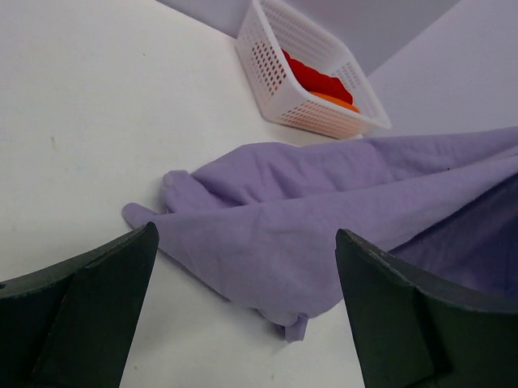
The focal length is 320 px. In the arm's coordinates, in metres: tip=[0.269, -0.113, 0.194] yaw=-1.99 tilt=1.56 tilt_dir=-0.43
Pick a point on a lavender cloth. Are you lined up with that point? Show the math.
Lavender cloth: pixel (251, 221)
Spot straight below the gripper: (113, 323)
Error right in the image ≈ 0.064 m
Error up in the image ≈ 0.078 m
Image right, in the arm's axes = (cos(yaw), sin(yaw)) = (cos(-1.99), sin(-1.99)) = (-0.407, -0.913)
Image up, in the arm's axes = (-sin(yaw), cos(yaw)) = (0.913, -0.407)
Move = error right * image right + error up * image up = 0.064 * (-0.407, -0.913) + 0.078 * (0.913, -0.407) = (0.045, -0.090) m
Target = tip + move = (0.269, -0.113) + (0.045, -0.090) = (0.314, -0.203) m
Distance to move = sqrt(0.045^2 + (-0.090)^2) = 0.101 m
Lined up (within 0.02 m)? 0.101 >= 0.02, so no
